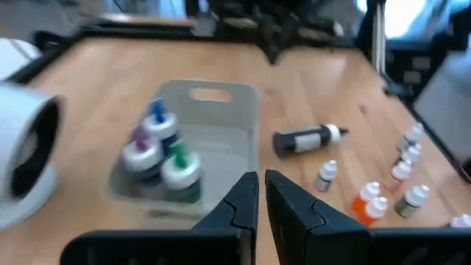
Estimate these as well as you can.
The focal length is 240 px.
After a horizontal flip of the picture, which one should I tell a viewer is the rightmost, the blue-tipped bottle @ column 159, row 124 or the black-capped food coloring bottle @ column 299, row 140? the blue-tipped bottle
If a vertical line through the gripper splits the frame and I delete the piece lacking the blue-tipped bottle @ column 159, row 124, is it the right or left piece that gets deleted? right
